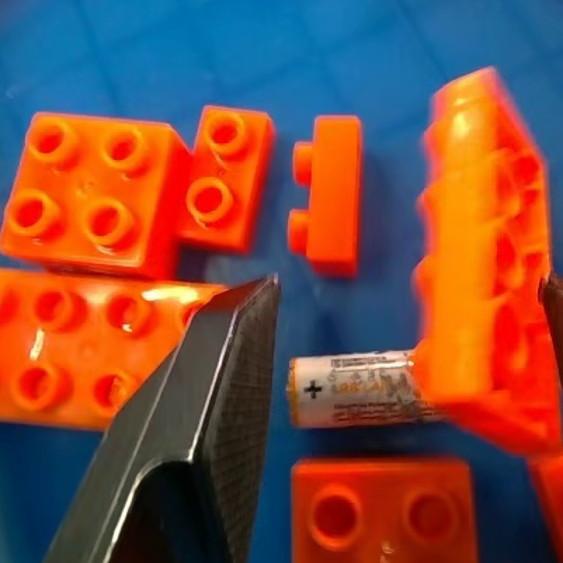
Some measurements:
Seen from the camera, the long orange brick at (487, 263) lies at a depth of 87 mm.
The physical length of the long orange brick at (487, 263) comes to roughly 66 mm.
